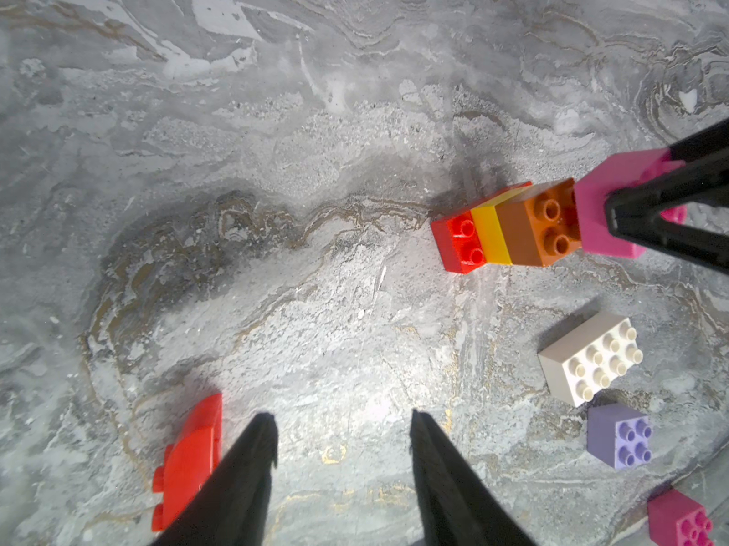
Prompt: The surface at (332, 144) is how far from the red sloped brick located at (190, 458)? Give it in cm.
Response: 15.8 cm

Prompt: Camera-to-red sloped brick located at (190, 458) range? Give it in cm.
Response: 12.8 cm

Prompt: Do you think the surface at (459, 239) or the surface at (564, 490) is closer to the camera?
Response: The surface at (459, 239)

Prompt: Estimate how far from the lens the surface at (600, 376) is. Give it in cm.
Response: 21.2 cm

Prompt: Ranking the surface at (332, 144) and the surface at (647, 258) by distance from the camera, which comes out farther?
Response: The surface at (647, 258)

